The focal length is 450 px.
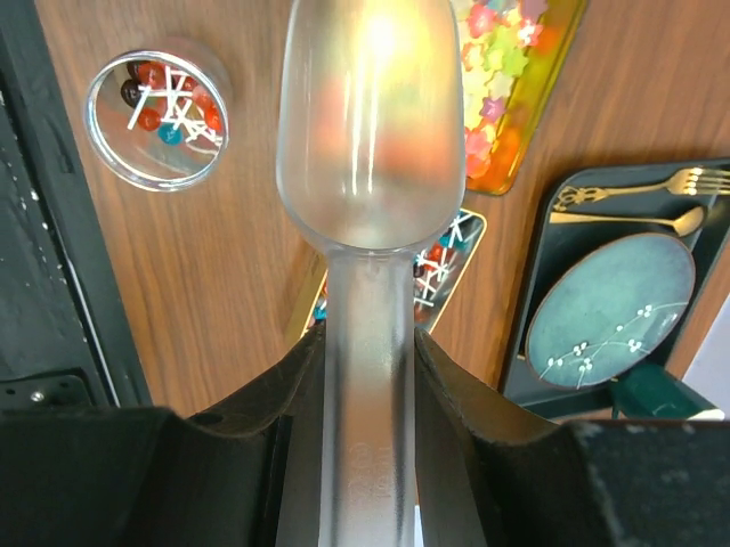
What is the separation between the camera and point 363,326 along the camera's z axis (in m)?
0.12

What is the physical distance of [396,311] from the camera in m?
0.12

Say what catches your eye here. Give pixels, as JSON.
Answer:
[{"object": "scoop", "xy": [367, 171]}]

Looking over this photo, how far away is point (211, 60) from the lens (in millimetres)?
284

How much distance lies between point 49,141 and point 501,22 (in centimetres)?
32.8

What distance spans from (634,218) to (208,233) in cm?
41.4

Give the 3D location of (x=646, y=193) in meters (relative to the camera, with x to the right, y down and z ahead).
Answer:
(0.276, -0.089, 0.450)

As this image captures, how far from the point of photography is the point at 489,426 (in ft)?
0.23

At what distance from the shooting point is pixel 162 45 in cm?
27.9

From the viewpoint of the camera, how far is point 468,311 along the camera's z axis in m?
0.48

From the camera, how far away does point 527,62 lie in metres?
0.34

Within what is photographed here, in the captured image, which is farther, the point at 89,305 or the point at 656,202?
the point at 656,202

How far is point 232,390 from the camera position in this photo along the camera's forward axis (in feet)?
1.49

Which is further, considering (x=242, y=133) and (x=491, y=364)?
(x=491, y=364)

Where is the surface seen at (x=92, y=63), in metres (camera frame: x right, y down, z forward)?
(-0.181, -0.140, 0.286)

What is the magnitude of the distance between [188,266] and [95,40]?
0.17m

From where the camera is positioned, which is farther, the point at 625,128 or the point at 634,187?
the point at 634,187

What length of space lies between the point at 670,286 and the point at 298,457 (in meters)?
0.56
